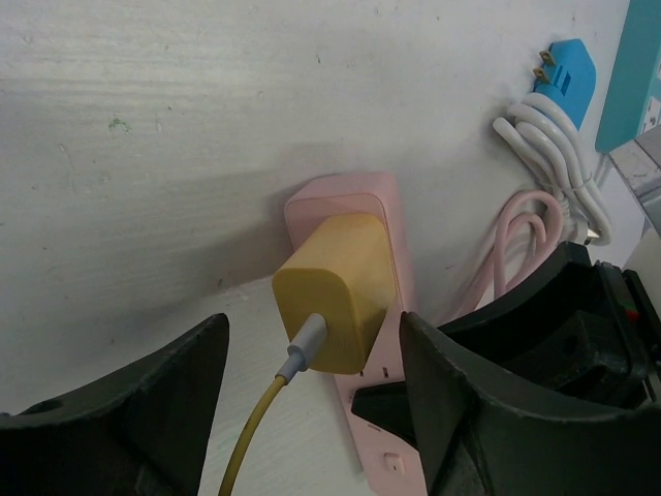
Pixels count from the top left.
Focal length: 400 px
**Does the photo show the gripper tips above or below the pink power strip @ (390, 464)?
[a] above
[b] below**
a

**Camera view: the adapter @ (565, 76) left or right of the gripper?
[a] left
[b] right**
b

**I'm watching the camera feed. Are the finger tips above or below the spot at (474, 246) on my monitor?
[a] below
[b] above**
a

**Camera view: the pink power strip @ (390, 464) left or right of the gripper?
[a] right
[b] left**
a

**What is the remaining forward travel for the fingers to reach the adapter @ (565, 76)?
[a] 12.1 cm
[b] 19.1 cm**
b

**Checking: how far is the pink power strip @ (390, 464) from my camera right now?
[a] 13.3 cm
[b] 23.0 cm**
b

